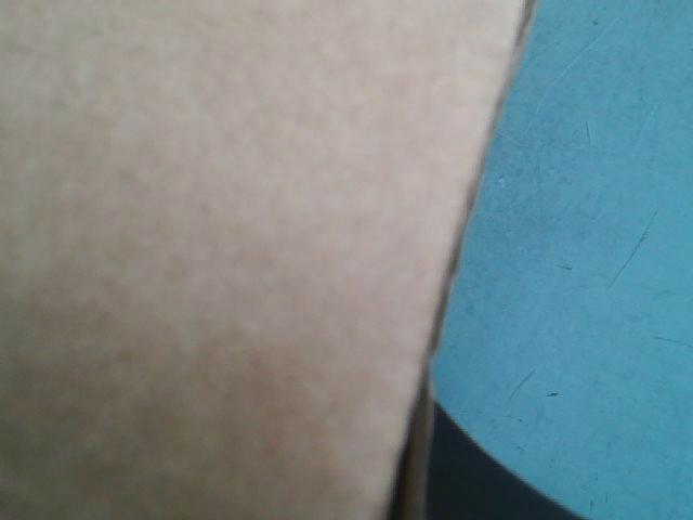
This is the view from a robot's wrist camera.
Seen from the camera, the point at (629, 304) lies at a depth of 24 centimeters.
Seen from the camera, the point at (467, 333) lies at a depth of 23 centimeters.
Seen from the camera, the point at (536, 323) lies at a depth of 24 centimeters.
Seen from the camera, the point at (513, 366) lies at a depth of 23 centimeters.
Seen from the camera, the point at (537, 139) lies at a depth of 25 centimeters.
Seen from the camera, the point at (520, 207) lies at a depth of 24 centimeters.
